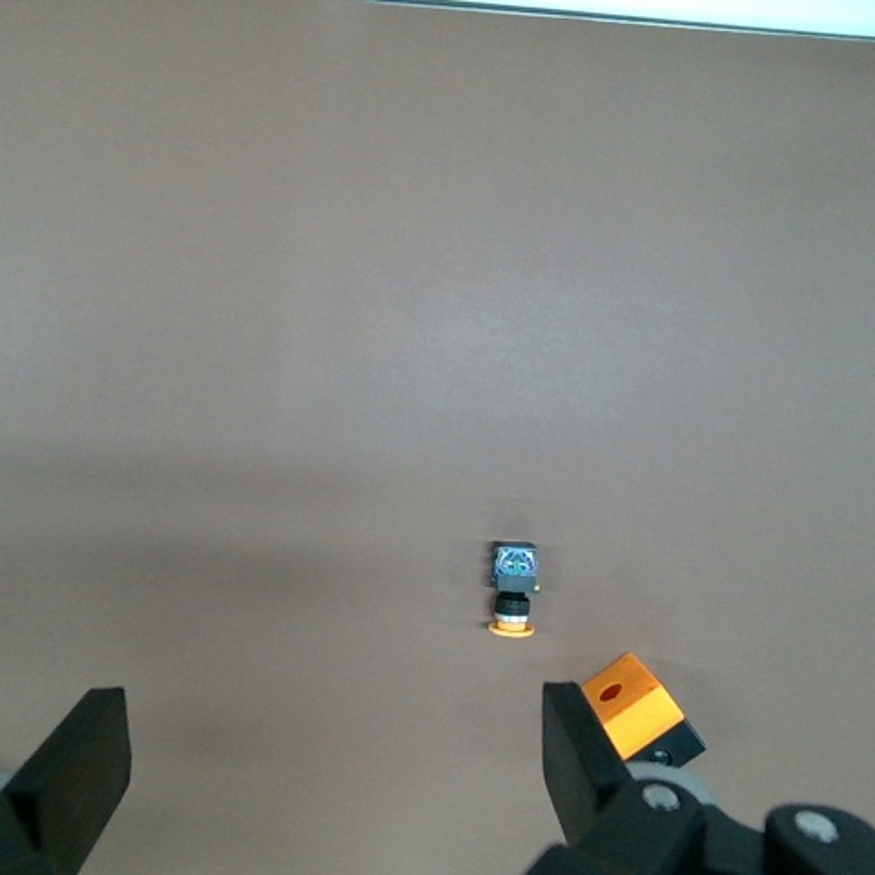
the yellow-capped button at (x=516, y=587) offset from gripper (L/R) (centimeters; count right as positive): 12.7
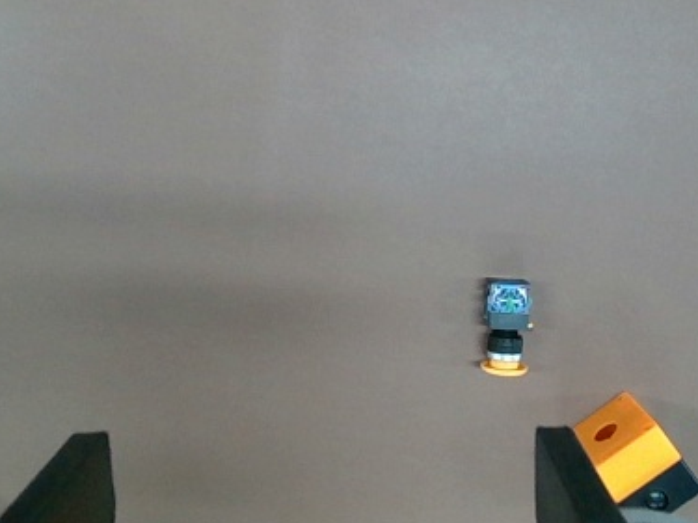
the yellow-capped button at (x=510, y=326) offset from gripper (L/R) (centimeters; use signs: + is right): 12.8
